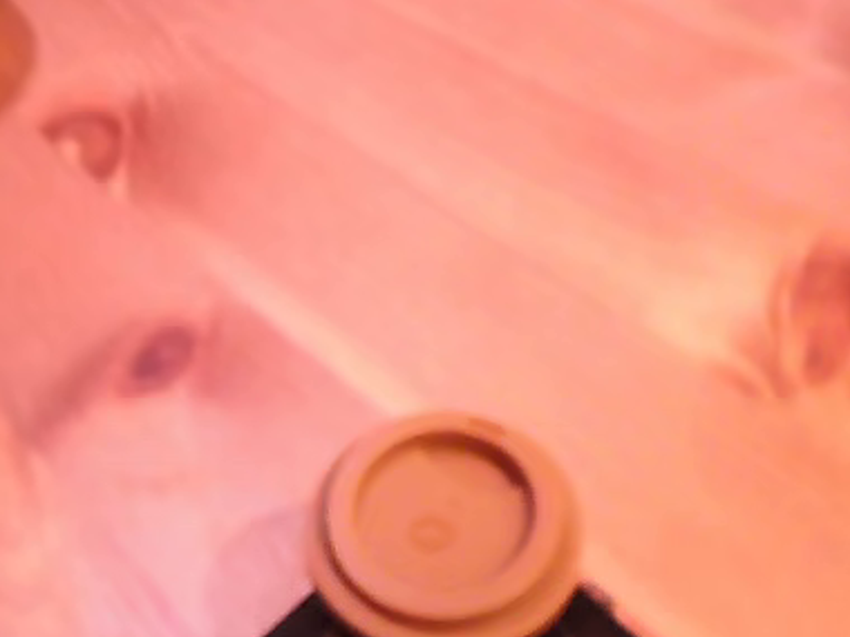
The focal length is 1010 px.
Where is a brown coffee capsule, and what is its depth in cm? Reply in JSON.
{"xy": [446, 539], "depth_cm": 10.0}
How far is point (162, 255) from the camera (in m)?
0.195
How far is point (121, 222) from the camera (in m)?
0.202
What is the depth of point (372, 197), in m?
0.203
